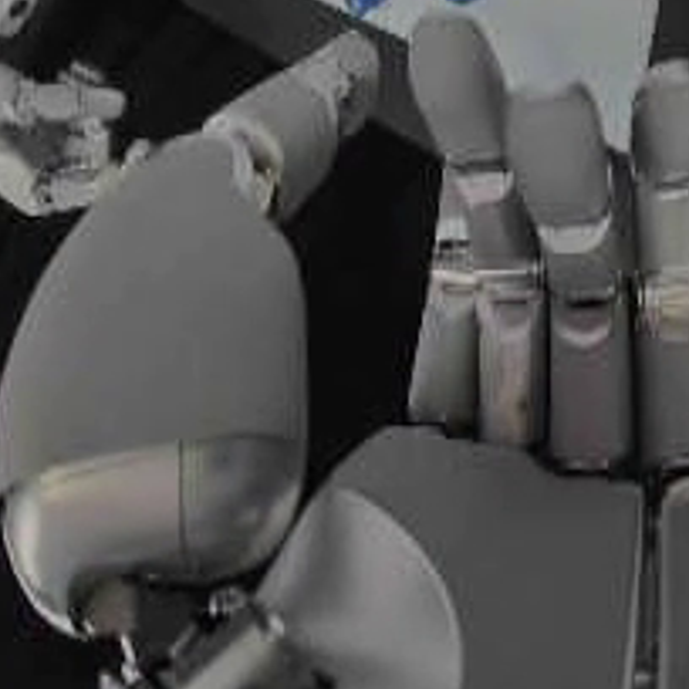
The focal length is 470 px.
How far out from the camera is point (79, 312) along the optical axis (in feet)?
0.226

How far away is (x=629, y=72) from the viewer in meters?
0.155

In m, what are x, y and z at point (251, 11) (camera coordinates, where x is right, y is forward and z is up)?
(-0.111, 0.450, 0.287)

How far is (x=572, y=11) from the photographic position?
0.501 feet

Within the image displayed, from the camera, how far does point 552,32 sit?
6.70 inches

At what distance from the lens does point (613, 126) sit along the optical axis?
0.187 metres

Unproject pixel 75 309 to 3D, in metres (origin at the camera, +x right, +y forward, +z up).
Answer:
(-0.043, 0.069, 0.002)

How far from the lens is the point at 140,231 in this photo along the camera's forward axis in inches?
2.83

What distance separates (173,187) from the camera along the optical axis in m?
0.076

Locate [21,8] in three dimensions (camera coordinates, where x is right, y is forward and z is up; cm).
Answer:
(-27.6, 28.7, 19.5)

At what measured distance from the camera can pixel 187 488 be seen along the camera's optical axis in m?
0.062

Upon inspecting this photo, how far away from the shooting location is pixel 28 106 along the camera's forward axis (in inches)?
11.54
